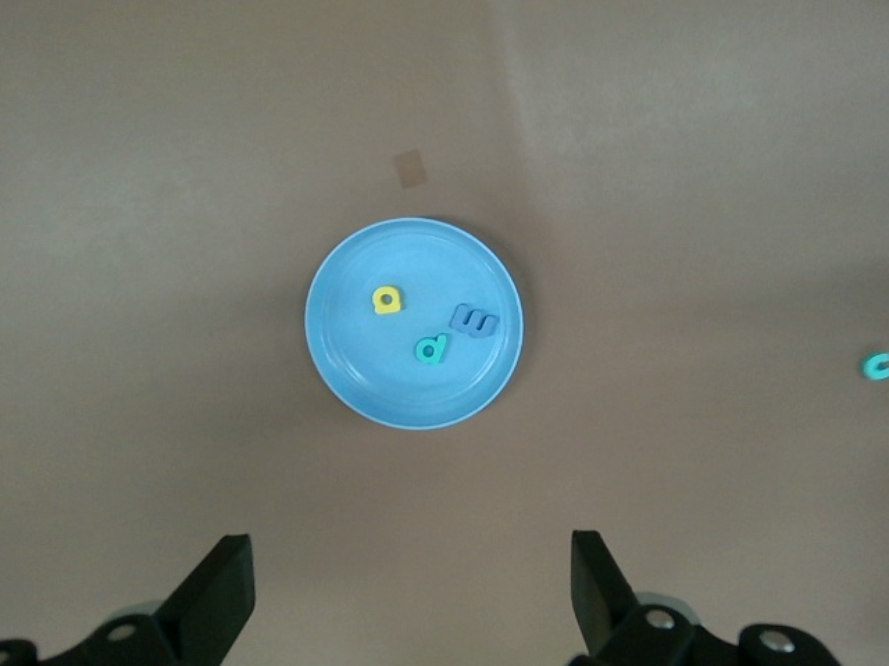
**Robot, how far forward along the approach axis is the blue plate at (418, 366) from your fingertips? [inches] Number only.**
14.0

